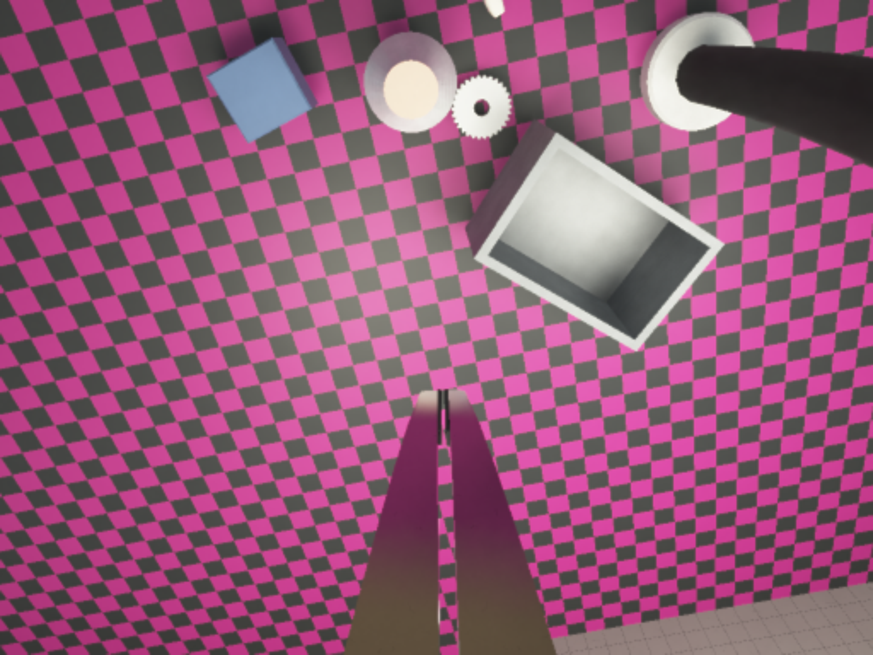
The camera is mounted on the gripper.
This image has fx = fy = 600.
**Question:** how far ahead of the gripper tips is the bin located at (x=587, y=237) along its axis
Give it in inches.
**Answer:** Roughly 15.9 inches.

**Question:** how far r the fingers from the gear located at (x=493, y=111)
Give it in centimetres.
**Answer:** Roughly 39.6 centimetres.

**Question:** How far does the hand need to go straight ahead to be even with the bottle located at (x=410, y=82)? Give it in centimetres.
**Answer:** Roughly 21.1 centimetres.

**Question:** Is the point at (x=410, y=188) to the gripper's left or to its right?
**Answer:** Left.

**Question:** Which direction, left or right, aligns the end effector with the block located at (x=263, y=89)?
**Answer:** Left.

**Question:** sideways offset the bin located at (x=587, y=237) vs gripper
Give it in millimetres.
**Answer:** Right: 143 millimetres.

